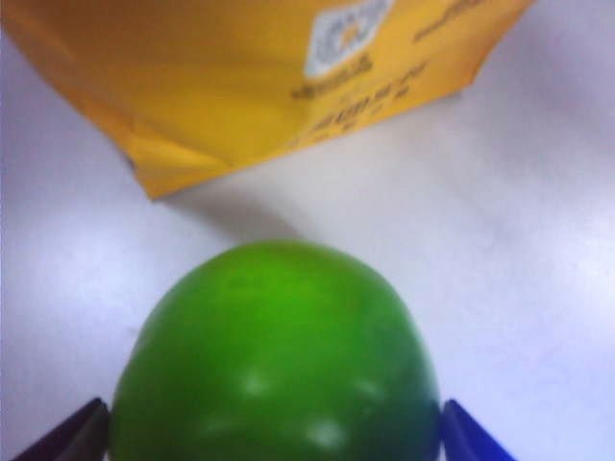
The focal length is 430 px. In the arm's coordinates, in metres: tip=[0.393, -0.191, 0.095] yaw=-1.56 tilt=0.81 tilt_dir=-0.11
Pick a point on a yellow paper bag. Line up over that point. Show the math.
Yellow paper bag: pixel (206, 88)
Going straight down, the gripper lands at: (272, 406)
Offset right in the picture ≈ -0.017 m
Offset up in the picture ≈ 0.061 m
Picture right, in the arm's axes = (cos(yaw), sin(yaw)) = (cos(-1.56), sin(-1.56)) = (0.011, -1.000)
Picture up, in the arm's axes = (-sin(yaw), cos(yaw)) = (1.000, 0.011)
Move = offset right * picture right + offset up * picture up = -0.017 * (0.011, -1.000) + 0.061 * (1.000, 0.011) = (0.061, 0.018) m
New position = tip + move = (0.393, -0.191) + (0.061, 0.018) = (0.454, -0.173) m
Length of the move = sqrt(0.061^2 + 0.018^2) = 0.064 m
Lined up to begin with (within 0.02 m)? 0.064 >= 0.02, so no
